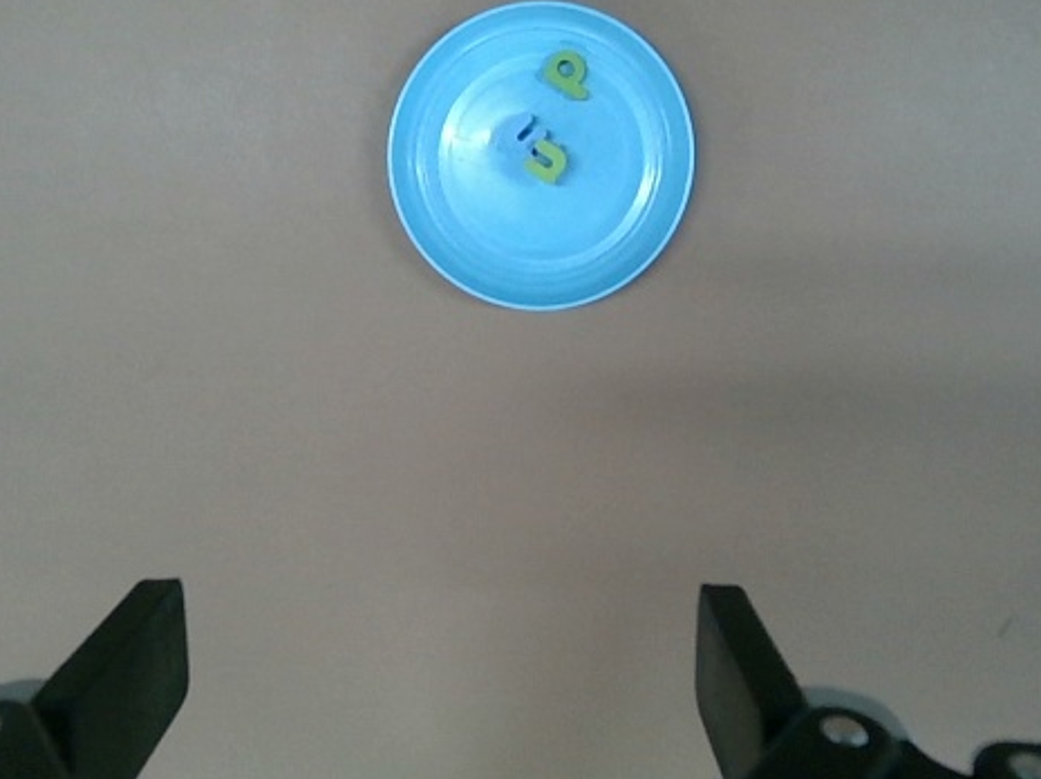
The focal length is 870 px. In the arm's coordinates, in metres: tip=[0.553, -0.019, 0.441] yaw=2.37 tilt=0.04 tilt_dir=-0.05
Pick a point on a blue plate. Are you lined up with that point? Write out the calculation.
Blue plate: at (540, 133)
Where the gripper would land: (502, 318)
Offset right in the picture ~ 0.028 m
Offset up in the picture ~ 0.126 m
Picture right, in the arm's axes = (cos(yaw), sin(yaw)) = (cos(2.37), sin(2.37)) = (-0.717, 0.697)
Picture up, in the arm's axes = (-sin(yaw), cos(yaw)) = (-0.697, -0.717)
Move = offset right * picture right + offset up * picture up = 0.028 * (-0.717, 0.697) + 0.126 * (-0.697, -0.717) = (-0.108, -0.071) m
Target = tip + move = (0.553, -0.019) + (-0.108, -0.071) = (0.445, -0.090) m
Length of the move = sqrt((-0.108)**2 + (-0.071)**2) = 0.129 m
Lined up (within 0.02 m)? 0.129 >= 0.02, so no
